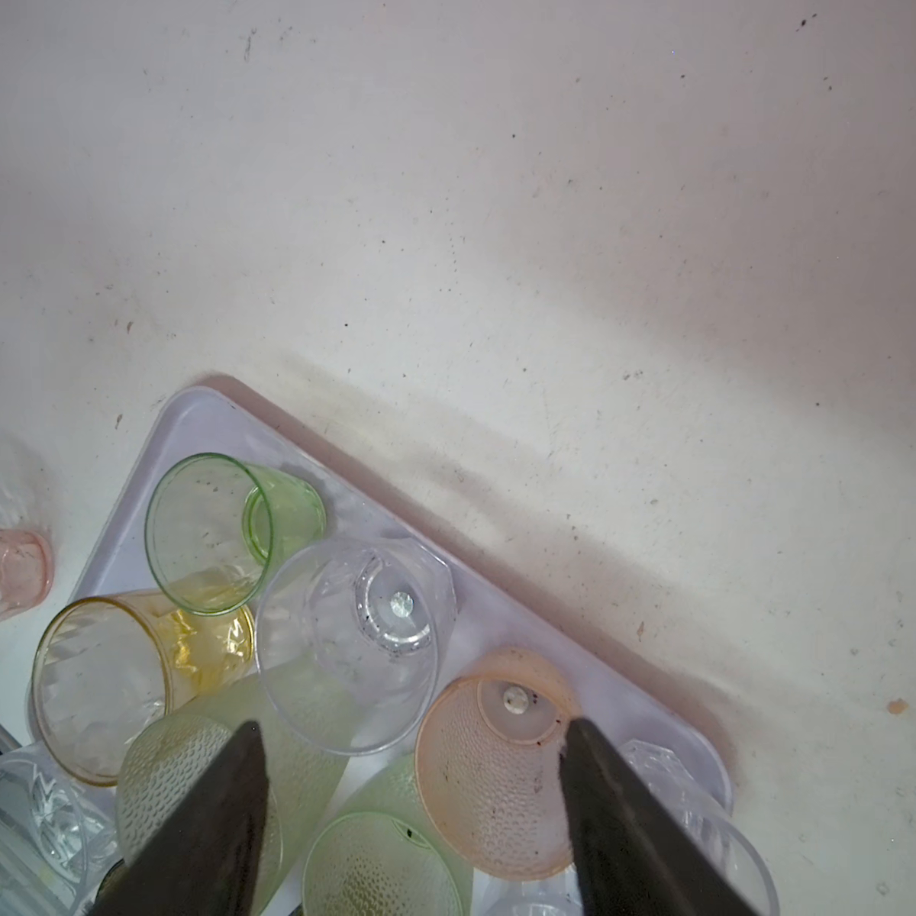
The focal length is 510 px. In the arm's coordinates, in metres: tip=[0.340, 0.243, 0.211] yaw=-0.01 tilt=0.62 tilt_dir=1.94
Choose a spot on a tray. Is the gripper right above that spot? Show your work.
Tray: pixel (203, 421)
Going straight down, the gripper lands at: (504, 596)
Error right in the image ≈ -0.199 m
Error up in the image ≈ 0.098 m
Image right, in the arm's axes = (cos(yaw), sin(yaw)) = (cos(-0.01), sin(-0.01)) = (1.000, -0.010)
Image up, in the arm's axes = (-sin(yaw), cos(yaw)) = (0.010, 1.000)
Move = error right · image right + error up · image up = -0.199 · (1.000, -0.010) + 0.098 · (0.010, 1.000) = (-0.198, 0.100) m
New position = tip + move = (0.340, 0.243) + (-0.198, 0.100) = (0.142, 0.343) m
Length of the move = √((-0.198)² + 0.100²) = 0.222 m
Lined up (within 0.02 m)? 0.222 ≥ 0.02, so no
